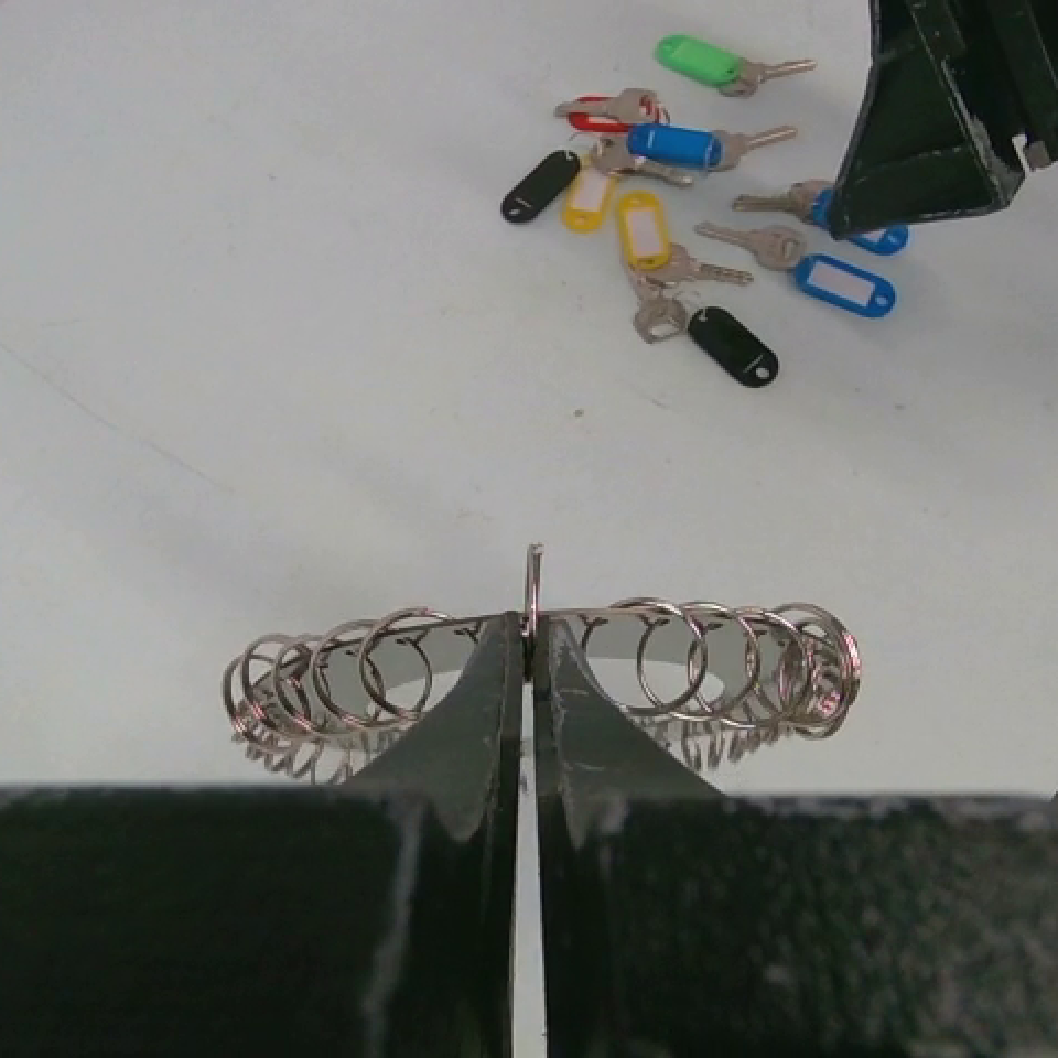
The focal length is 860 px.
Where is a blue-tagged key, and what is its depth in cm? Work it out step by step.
Location: (832, 281)
Opposite edges: (797, 266), (893, 304)
Apparent span = √((893 - 797)² + (304 - 266)²) = 103 px
Real span ≈ 4.8 cm
Distance = focal length · real span / apparent span = 860 · 4.8 / 103 = 40.1 cm
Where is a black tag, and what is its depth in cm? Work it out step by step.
Location: (558, 170)
Opposite edges: (509, 219), (574, 153)
Apparent span = √((574 - 509)² + (219 - 153)²) = 93 px
Real span ≈ 4.8 cm
Distance = focal length · real span / apparent span = 860 · 4.8 / 93 = 44.4 cm
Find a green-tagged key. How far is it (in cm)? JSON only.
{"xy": [691, 56], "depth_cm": 45.5}
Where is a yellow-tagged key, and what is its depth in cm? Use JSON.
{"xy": [646, 241], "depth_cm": 41.7}
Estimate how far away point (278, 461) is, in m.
0.39
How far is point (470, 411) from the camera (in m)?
0.40
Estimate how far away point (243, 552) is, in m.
0.38
